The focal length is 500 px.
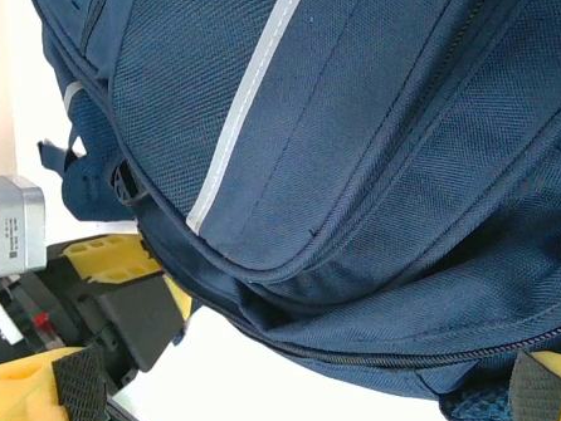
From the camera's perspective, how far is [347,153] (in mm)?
151

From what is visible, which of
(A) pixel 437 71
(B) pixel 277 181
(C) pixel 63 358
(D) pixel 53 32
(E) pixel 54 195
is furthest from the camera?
(E) pixel 54 195

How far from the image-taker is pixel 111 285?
0.862 feet

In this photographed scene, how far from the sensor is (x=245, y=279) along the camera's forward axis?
0.20m

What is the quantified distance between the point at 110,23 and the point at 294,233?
0.581 ft

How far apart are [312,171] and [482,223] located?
2.19 inches

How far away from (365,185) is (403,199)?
13mm

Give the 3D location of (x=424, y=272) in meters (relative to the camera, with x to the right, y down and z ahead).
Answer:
(0.047, 0.020, 0.159)

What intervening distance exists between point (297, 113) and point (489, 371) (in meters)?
0.10

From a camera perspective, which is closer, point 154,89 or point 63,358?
point 63,358

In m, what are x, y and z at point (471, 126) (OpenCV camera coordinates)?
(0.053, -0.023, 0.134)

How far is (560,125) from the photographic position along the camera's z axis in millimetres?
122

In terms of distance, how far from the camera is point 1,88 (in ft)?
2.04

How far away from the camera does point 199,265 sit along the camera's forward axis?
25.5cm

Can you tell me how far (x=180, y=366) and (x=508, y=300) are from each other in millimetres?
305

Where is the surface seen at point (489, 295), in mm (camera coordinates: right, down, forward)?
(59, 24, 136)

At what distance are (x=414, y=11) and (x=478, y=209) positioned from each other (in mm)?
58

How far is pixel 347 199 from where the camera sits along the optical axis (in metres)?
0.15

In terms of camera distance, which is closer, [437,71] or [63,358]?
[63,358]

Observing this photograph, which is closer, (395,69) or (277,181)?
(395,69)

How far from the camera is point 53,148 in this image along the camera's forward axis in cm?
49.9

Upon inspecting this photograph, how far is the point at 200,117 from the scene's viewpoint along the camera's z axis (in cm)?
20.3

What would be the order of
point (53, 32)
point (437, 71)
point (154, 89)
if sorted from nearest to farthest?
point (437, 71), point (154, 89), point (53, 32)
